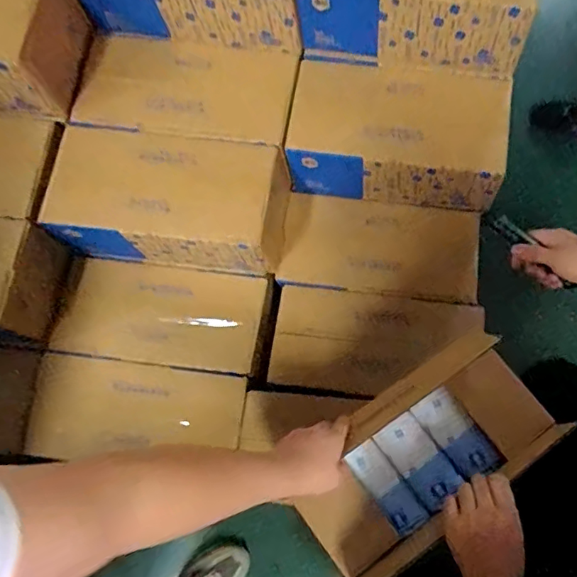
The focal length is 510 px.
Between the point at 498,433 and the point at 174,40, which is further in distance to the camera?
the point at 174,40

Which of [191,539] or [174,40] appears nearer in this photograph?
[174,40]

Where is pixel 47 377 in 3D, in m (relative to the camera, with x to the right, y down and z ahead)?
(-0.369, 0.145, 0.863)

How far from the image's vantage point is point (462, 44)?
2.458 ft

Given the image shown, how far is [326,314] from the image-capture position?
0.822 meters

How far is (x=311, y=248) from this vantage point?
85.3 centimetres

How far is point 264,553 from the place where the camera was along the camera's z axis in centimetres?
110.4

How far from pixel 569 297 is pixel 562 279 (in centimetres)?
14.0

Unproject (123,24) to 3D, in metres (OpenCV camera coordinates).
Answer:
(-0.238, -0.390, 0.863)

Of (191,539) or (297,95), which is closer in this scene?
(297,95)

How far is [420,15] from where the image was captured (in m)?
0.724

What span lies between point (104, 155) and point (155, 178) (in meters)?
0.094

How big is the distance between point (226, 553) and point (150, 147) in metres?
0.778

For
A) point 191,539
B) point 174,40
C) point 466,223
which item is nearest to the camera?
point 466,223

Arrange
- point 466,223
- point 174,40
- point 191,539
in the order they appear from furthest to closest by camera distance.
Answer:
point 191,539
point 174,40
point 466,223

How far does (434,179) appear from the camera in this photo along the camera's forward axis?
77.2 centimetres

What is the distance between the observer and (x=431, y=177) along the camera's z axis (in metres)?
0.772

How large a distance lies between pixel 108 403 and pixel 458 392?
532 mm

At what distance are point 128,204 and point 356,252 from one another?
0.347 m

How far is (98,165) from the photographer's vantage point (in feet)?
2.792

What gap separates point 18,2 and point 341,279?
0.579 meters

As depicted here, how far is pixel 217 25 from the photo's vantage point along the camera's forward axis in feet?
2.685

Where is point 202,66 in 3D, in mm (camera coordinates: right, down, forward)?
(-119, -325, 829)
